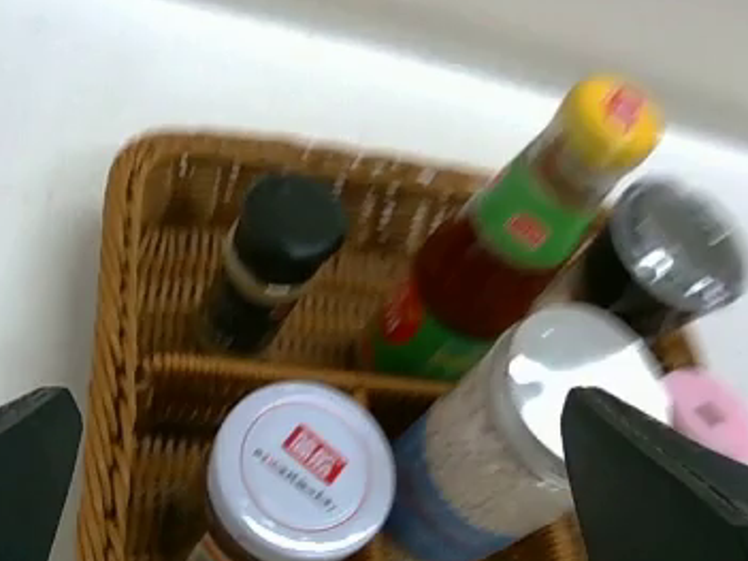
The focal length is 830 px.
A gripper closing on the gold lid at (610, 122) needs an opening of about 3.2 centimeters.
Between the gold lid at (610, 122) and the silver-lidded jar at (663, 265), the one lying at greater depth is the silver-lidded jar.
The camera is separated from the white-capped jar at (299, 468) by 27.1 centimeters.
